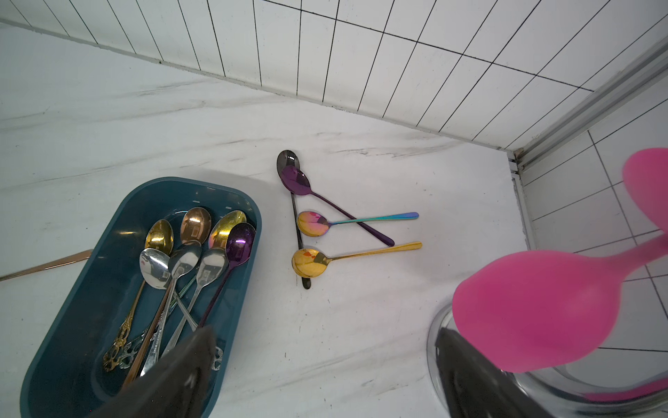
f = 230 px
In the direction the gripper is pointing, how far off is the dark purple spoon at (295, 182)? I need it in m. About 0.290 meters.
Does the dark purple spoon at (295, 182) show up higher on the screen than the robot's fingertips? Yes.
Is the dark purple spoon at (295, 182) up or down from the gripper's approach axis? You'd move down.
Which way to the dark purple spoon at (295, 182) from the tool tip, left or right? That's left.
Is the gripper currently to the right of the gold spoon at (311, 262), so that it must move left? Yes.
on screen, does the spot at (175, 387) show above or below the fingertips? The spot at (175, 387) appears below the fingertips in the picture.
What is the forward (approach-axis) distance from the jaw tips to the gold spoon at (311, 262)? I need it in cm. The gold spoon at (311, 262) is 19.3 centimeters ahead.
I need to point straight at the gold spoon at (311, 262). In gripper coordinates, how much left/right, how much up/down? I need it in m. You'd move 0.019 meters left and 0.115 meters down.
